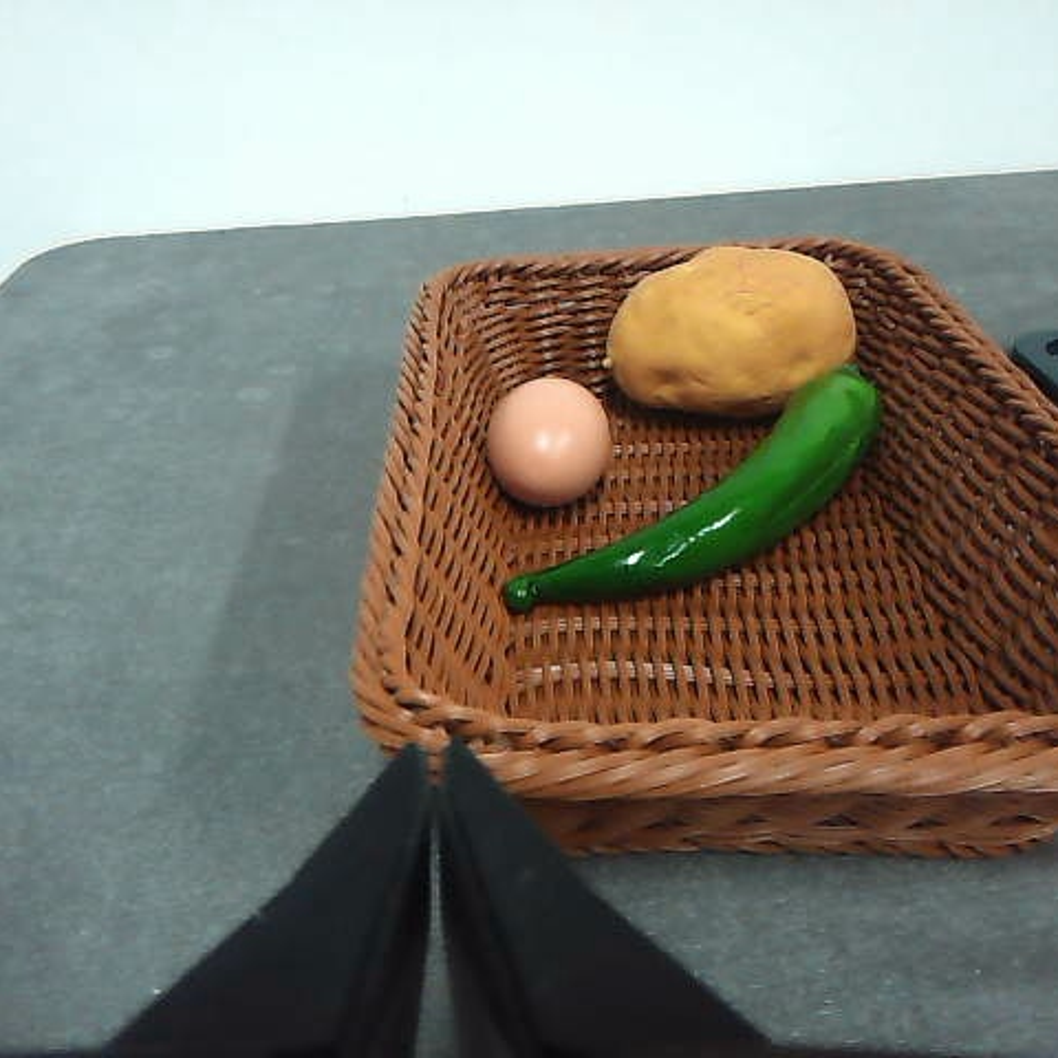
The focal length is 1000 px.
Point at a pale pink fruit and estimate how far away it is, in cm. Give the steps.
Position in the image: (552, 439)
Edge pixels: (487, 458), (609, 427)
Span in pixels = √((609 − 487)² + (458 − 427)²) = 126 px
Real span ≈ 4.4 cm
Depth = focal length × real span / span in pixels = 1000 × 4.4 / 126 = 34.9 cm
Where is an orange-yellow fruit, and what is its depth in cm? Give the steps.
Position in the image: (732, 329)
Edge pixels: (609, 331), (856, 331)
Span in pixels = 856 − 609 = 247 px
Real span ≈ 9.1 cm
Depth = focal length × real span / span in pixels = 1000 × 9.1 / 247 = 36.8 cm
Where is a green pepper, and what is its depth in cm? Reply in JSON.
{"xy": [719, 519], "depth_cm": 31.0}
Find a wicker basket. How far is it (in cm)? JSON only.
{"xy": [441, 527], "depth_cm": 28.6}
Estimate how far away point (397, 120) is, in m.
0.665
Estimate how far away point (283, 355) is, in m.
0.521
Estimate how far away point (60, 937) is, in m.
0.241
